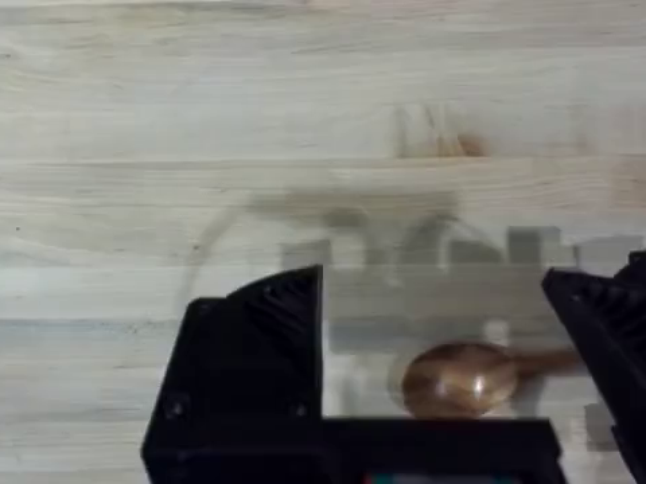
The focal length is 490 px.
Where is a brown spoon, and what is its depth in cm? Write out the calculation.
Location: (464, 377)
Opposite edges: (491, 344), (491, 409)
Apparent span = 409 − 344 = 65 px
True span ≈ 5.2 cm
Distance from the camera = focal length × true span / apparent span = 490 × 5.2 / 65 = 39.2 cm
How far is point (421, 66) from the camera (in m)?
0.423
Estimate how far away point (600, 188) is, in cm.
41.9
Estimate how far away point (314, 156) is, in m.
0.427
